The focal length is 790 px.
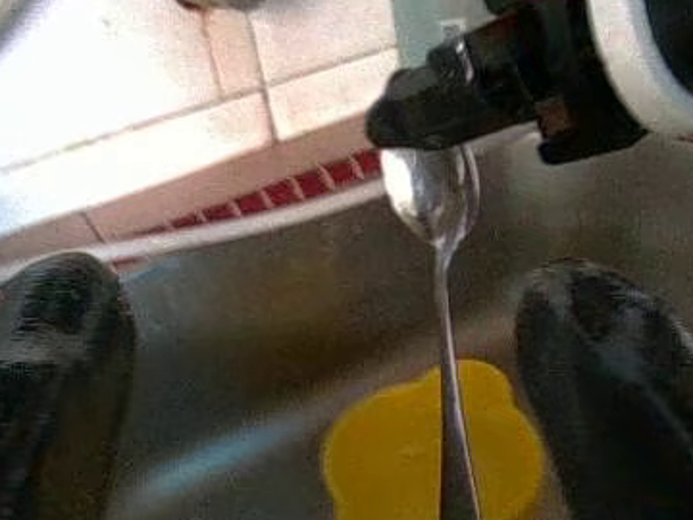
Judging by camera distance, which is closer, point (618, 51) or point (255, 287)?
point (618, 51)

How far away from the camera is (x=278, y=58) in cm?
49.0

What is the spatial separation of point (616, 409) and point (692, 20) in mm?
140

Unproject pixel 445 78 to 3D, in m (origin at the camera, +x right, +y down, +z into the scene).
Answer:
(0.029, -0.055, 0.240)

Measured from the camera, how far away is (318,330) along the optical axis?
1.501ft

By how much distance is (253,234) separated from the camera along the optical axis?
1.355 feet

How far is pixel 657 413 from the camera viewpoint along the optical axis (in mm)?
73

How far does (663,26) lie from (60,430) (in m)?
0.17

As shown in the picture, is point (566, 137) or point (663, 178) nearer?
point (566, 137)

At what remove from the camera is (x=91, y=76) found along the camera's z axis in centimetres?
43.6

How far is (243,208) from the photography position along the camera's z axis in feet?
1.39

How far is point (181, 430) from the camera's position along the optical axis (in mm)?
433

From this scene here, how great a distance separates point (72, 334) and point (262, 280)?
1.153 feet

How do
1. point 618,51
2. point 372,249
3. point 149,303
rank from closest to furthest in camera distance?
1. point 618,51
2. point 149,303
3. point 372,249

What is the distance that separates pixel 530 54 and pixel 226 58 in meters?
0.29

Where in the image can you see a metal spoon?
[451, 407]

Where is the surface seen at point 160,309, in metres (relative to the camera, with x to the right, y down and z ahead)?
(-0.098, 0.026, 0.404)

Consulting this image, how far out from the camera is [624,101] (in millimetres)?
205
